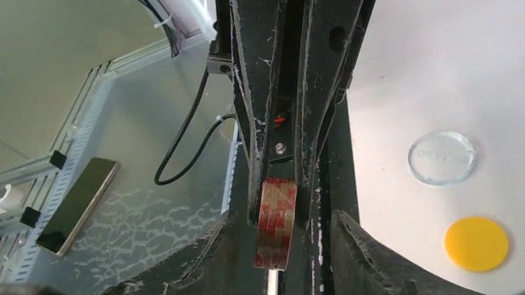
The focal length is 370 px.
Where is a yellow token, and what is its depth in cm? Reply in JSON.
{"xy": [477, 238], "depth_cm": 31.7}
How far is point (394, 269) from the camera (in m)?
0.087
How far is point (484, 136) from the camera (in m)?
0.371
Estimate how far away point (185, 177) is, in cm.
52.3
